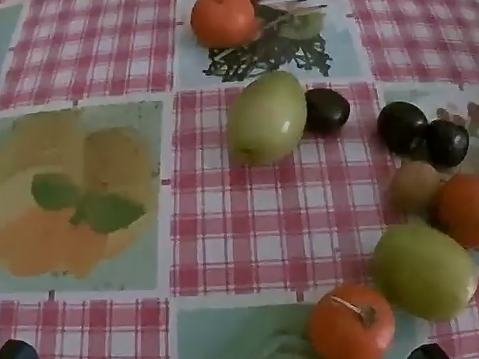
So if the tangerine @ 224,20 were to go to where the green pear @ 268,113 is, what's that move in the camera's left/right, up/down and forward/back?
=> right: 20 mm / down: 68 mm / back: 41 mm
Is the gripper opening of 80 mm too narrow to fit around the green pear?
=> no
